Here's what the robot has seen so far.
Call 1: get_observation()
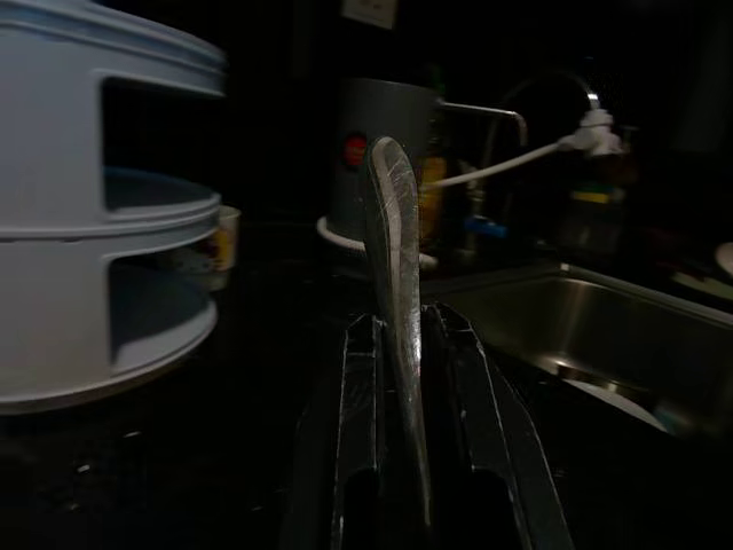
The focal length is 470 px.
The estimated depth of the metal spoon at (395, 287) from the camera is 0.099 meters.
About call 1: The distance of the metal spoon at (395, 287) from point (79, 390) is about 0.262 meters.
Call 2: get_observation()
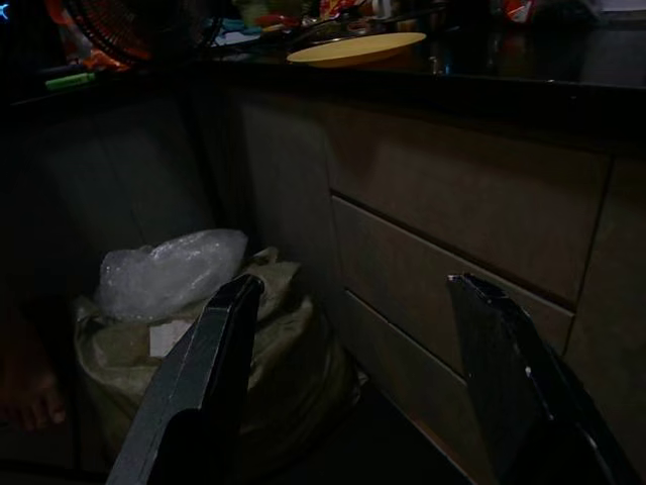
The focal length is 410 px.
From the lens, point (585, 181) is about 0.383 meters away.
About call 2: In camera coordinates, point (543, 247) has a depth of 0.448 meters.
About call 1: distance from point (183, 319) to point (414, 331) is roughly 0.330 meters
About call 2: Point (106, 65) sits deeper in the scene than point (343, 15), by 0.154 meters.
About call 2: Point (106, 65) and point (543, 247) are 1.141 meters apart.
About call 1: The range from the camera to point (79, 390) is 0.277 meters.
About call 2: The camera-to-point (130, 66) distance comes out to 0.907 meters.
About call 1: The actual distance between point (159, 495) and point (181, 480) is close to 0.013 meters.
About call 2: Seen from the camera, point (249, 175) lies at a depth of 1.144 meters.
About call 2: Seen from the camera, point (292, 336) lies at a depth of 0.862 meters.
